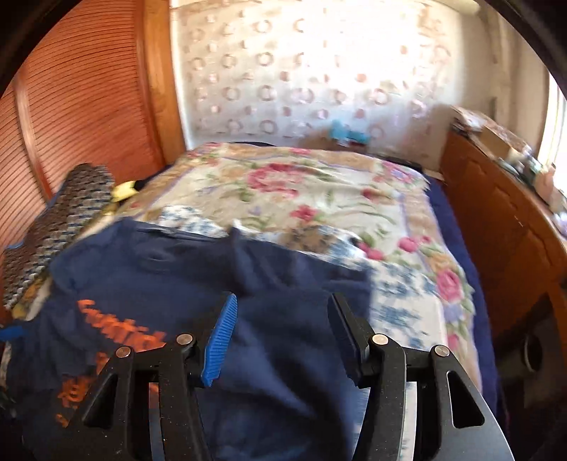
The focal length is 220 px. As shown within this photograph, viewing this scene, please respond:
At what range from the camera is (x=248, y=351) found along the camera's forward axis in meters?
0.16

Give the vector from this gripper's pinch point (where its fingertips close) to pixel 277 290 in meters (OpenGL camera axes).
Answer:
(-0.006, -0.009, -0.076)

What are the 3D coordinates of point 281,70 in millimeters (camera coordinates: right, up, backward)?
(-15, 1286, -1299)

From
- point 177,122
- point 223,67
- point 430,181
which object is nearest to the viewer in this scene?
point 430,181

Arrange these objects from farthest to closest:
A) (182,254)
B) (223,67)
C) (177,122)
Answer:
(177,122) > (223,67) > (182,254)

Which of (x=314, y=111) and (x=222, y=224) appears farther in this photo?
(x=314, y=111)

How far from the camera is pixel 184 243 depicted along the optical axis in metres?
0.25

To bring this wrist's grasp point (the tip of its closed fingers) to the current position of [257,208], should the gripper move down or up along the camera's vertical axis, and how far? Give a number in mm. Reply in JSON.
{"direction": "up", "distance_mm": 150}

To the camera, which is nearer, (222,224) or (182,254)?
(182,254)

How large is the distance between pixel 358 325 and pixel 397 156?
1.81 meters

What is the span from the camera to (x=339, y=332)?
9.3 centimetres

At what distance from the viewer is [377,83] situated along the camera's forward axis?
1.19 meters

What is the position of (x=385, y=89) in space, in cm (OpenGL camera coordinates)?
(74.0, 110.1, -120.1)

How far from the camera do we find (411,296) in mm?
201

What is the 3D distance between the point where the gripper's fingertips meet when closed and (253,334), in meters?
0.07

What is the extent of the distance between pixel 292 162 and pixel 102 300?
0.96 m

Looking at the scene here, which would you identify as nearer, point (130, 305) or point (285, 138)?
point (130, 305)

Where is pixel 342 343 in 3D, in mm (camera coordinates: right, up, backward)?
(26, -45, -88)

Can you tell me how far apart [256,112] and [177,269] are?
1.74 m

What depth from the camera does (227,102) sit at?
156.2 centimetres

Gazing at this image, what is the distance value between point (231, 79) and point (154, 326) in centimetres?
188.3

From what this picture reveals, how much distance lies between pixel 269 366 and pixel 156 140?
4.146ft

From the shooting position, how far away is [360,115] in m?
1.41

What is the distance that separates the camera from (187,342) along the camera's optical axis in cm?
7.3

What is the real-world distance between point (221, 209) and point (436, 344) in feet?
2.36

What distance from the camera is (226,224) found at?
0.68 metres

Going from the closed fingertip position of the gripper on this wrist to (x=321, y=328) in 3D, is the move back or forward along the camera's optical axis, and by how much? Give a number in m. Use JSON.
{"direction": "forward", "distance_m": 0.045}
